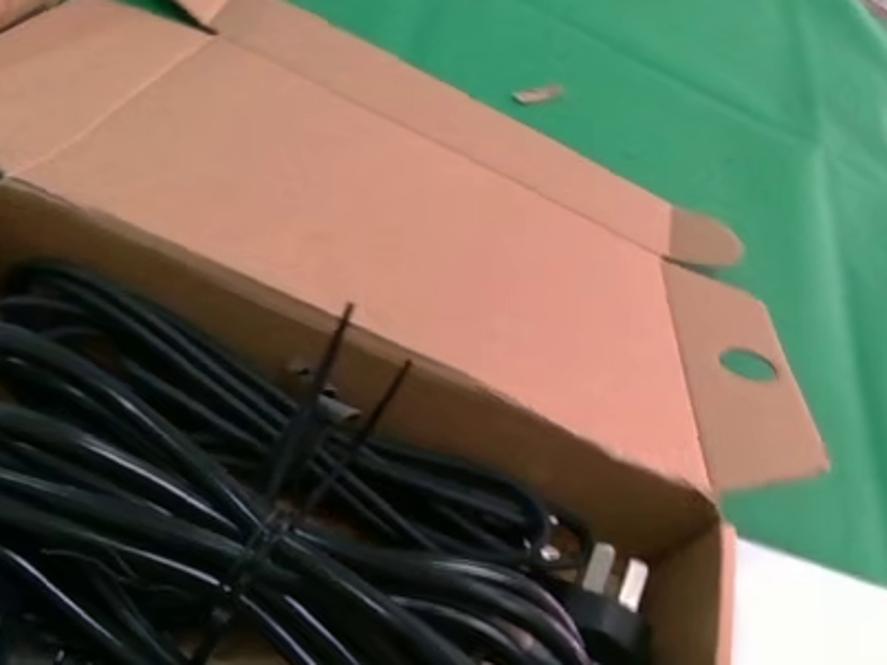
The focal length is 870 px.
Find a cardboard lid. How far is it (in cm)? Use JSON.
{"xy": [529, 285], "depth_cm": 33.5}
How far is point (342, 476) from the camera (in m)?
0.25
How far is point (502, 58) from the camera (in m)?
0.47
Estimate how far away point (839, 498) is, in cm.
39.9
